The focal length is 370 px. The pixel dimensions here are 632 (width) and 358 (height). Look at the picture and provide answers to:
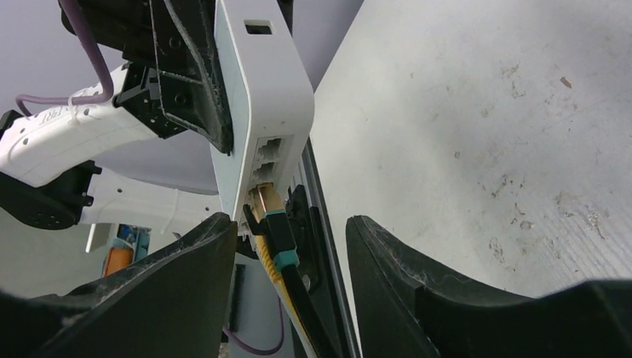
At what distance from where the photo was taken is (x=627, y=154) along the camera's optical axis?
24.4cm

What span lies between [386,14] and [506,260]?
0.39 m

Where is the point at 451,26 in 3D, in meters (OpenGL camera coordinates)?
(0.149, 0.168, -0.411)

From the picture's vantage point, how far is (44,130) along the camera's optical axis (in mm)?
349

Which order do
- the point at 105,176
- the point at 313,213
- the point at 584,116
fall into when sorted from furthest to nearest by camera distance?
1. the point at 313,213
2. the point at 105,176
3. the point at 584,116

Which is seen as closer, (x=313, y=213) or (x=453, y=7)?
(x=453, y=7)

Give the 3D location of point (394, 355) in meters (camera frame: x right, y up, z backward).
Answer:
(0.017, -0.039, -0.083)

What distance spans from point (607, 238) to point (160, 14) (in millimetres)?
300

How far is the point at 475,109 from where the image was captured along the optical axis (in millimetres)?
361

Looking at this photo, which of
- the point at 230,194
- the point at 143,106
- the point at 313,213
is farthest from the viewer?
the point at 313,213

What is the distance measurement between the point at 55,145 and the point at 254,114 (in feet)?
1.12

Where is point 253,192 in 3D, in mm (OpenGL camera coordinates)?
(-26, -5, -154)

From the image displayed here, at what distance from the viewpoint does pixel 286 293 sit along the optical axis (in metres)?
0.14

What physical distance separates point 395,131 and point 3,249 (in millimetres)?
3022

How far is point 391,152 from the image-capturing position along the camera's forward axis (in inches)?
18.47

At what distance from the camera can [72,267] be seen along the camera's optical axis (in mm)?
2546

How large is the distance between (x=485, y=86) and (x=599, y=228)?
0.531 ft

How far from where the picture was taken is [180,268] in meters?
0.09

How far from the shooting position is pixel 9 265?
2393mm

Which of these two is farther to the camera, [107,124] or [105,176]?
[105,176]

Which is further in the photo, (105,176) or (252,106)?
(105,176)

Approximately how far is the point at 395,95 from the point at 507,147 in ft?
0.61

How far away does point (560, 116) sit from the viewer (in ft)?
0.94
